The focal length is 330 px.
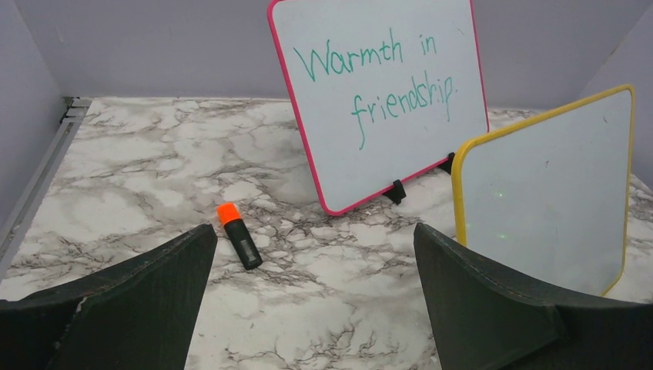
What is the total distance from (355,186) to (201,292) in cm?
38.3

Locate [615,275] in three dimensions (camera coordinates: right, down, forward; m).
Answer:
(0.415, 0.125, 0.479)

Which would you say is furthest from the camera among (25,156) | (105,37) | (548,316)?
(105,37)

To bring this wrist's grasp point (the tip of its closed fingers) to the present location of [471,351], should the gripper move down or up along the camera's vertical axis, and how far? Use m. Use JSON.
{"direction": "down", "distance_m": 0.025}

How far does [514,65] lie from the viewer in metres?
0.765

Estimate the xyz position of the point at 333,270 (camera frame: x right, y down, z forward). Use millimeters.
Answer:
(4, 109, 449)

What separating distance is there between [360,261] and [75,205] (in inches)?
15.77

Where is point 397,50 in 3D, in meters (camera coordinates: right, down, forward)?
(0.107, -0.219, 0.525)

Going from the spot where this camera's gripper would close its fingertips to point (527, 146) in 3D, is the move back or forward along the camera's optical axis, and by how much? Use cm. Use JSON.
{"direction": "forward", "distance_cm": 16.1}

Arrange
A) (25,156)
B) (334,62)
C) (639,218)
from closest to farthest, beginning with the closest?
1. (334,62)
2. (25,156)
3. (639,218)

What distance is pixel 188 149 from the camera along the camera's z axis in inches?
22.13

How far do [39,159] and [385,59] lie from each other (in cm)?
57.4

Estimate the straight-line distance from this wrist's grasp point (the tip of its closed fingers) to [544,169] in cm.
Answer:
29.7

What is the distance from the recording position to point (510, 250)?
32.0 centimetres

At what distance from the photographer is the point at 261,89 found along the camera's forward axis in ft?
2.271

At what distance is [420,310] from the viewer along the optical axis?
0.429m

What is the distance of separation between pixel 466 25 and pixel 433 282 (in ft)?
2.060

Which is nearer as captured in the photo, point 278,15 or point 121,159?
point 278,15

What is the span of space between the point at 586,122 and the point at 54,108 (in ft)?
2.678

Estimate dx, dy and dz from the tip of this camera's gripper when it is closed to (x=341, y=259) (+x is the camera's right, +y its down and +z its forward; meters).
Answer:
(0.023, 0.078, 0.314)

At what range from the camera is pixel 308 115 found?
1.476 feet

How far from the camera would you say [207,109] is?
0.644 meters

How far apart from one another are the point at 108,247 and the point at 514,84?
888 millimetres

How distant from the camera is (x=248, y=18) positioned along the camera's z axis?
58.5cm

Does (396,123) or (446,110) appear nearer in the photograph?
(396,123)

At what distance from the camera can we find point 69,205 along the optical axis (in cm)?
45.3

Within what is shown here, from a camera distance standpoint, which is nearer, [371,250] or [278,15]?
[278,15]
